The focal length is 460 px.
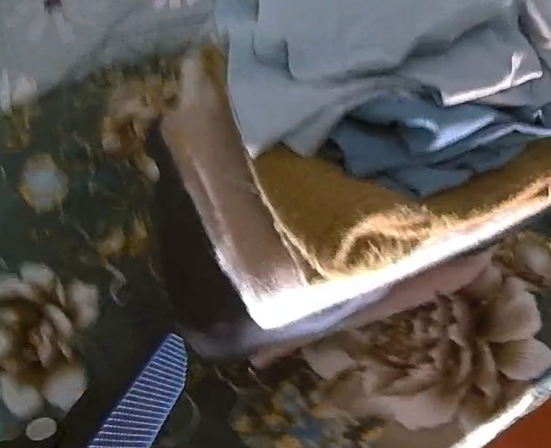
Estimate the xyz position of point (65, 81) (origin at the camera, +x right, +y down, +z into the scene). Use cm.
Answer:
(-30.5, -19.0, 57.3)

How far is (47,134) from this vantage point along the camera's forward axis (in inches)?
20.87

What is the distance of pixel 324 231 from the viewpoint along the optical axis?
8.65 inches

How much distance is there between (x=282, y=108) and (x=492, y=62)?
0.131 meters

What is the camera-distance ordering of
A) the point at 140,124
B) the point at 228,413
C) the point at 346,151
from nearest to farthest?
the point at 346,151 → the point at 228,413 → the point at 140,124

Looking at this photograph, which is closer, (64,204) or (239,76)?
(239,76)

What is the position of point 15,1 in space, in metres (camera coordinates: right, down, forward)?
(-0.485, -0.370, 0.642)

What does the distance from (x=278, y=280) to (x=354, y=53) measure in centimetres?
14.1

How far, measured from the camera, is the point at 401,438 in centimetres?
37.8

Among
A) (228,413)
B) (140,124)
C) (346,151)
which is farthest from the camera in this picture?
(140,124)

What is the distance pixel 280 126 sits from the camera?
0.236m

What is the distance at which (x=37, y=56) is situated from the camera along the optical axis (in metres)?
0.569

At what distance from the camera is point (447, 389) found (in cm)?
40.0

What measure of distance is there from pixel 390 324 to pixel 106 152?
374mm

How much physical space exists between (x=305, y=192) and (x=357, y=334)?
0.782 feet

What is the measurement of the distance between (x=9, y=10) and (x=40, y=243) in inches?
18.20

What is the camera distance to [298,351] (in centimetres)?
41.5

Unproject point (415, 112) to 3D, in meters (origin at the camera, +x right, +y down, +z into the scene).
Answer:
(0.075, -0.061, 0.233)

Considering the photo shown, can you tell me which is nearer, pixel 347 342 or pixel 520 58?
pixel 520 58

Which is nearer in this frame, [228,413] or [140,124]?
[228,413]

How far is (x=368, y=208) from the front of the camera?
215 millimetres

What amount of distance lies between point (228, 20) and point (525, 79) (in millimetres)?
193

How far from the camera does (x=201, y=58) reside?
13.01 inches
